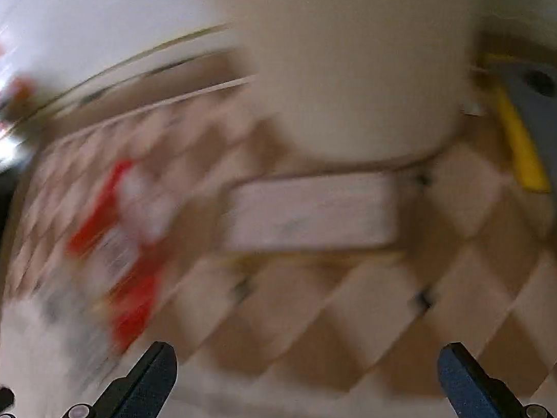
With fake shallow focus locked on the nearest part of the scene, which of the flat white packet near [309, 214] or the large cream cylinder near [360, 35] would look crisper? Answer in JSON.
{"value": "the large cream cylinder"}

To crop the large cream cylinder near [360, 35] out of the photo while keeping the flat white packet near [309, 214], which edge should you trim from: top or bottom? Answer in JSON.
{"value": "top"}

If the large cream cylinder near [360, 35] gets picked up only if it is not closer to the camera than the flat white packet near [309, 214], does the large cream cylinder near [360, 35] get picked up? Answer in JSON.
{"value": "no"}

